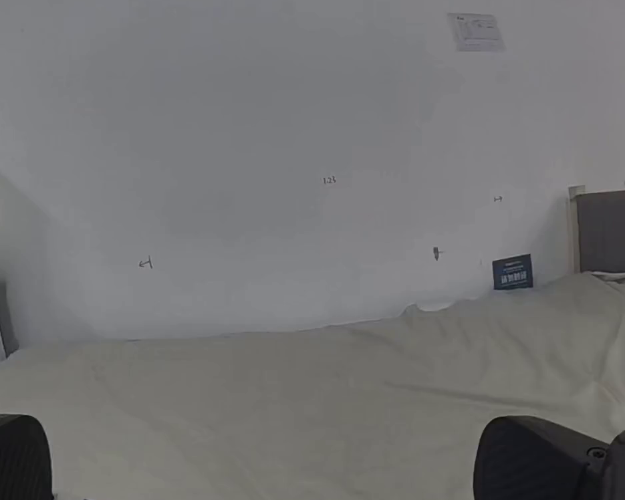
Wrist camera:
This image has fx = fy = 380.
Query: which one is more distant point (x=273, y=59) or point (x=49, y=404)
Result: point (x=273, y=59)
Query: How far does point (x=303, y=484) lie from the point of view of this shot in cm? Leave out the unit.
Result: 43.6
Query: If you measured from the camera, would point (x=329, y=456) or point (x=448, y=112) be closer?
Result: point (x=329, y=456)
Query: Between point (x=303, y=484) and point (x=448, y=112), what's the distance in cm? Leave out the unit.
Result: 123.5
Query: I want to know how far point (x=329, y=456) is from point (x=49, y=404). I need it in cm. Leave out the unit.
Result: 58.9
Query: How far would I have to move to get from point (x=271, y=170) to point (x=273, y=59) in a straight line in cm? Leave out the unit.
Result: 39.2
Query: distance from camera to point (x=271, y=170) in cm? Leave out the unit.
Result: 121.7
